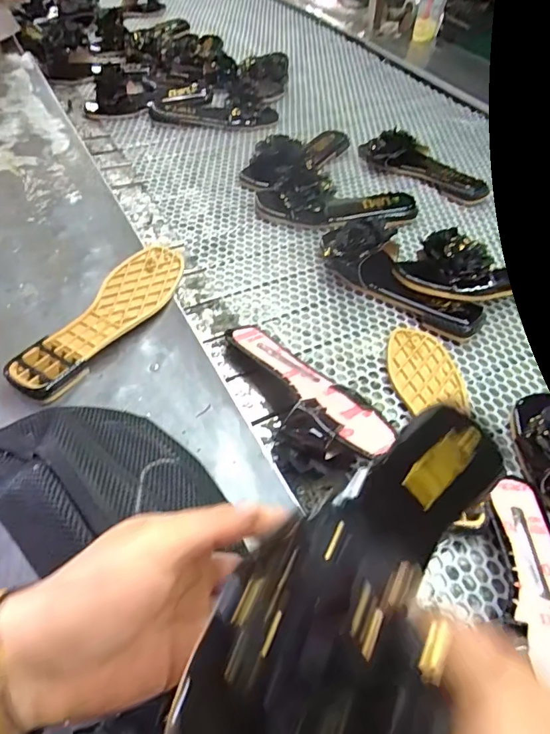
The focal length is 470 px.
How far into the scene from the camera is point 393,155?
835 mm

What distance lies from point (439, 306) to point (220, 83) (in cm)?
78.2

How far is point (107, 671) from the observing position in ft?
0.751

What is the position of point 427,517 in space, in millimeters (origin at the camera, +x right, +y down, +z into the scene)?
(84, 83, 260)

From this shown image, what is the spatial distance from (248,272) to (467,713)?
0.573m

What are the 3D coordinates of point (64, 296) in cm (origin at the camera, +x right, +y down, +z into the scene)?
(-25.9, -8.7, 58.2)

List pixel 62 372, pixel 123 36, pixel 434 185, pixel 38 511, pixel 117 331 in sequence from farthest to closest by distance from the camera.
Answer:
pixel 123 36, pixel 434 185, pixel 117 331, pixel 62 372, pixel 38 511

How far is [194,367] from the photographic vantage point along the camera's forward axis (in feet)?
1.678

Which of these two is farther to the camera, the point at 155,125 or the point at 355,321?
the point at 155,125

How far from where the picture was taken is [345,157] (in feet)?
2.951

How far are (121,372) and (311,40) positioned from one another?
1.294 meters

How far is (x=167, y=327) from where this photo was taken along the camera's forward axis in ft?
1.818

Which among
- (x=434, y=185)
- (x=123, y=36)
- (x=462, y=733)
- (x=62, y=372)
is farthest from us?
(x=123, y=36)

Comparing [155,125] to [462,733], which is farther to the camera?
[155,125]

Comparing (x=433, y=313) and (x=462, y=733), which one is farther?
(x=433, y=313)

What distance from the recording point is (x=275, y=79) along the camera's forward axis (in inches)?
41.00

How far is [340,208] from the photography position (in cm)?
75.8

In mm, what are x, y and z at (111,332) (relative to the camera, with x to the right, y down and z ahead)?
(-182, -39, 526)

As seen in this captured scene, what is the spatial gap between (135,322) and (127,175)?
1.383ft

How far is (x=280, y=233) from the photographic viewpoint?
728 mm

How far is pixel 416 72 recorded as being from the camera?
46.07 inches

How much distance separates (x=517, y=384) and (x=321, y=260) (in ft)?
1.021

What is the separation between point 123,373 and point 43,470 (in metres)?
0.171
